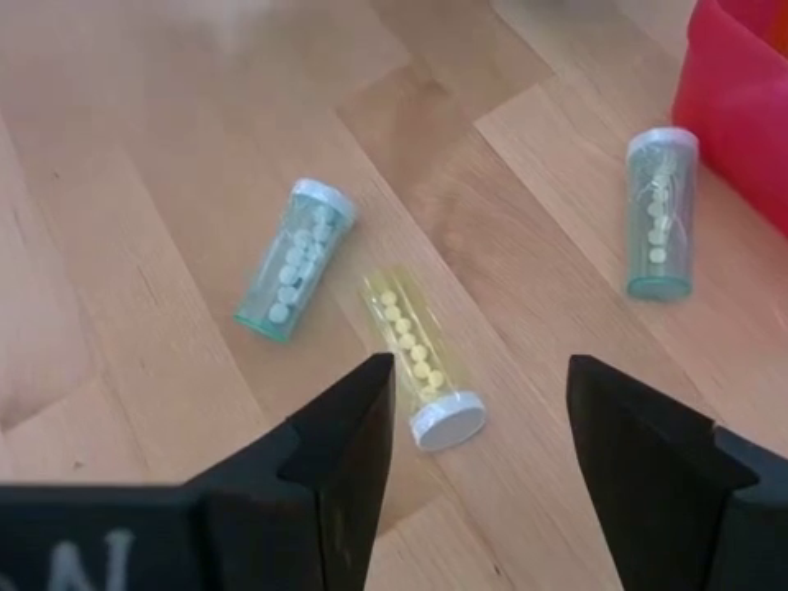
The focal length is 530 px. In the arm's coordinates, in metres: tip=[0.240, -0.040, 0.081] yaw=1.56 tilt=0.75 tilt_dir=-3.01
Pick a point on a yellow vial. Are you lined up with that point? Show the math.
Yellow vial: pixel (421, 357)
Where the gripper would land, going straight down: (494, 436)
Error right in the image ≈ -0.027 m
Error up in the image ≈ 0.031 m
Image right, in the arm's axes = (cos(yaw), sin(yaw)) = (cos(1.56), sin(1.56)) = (0.011, 1.000)
Image up, in the arm's axes = (-sin(yaw), cos(yaw)) = (-1.000, 0.011)
Move = error right · image right + error up · image up = -0.027 · (0.011, 1.000) + 0.031 · (-1.000, 0.011) = (-0.031, -0.027) m
New position = tip + move = (0.240, -0.040) + (-0.031, -0.027) = (0.209, -0.067) m
Distance to move = √((-0.031)² + (-0.027)²) = 0.041 m
Lined up (within 0.02 m)? 0.041 ≥ 0.02, so no
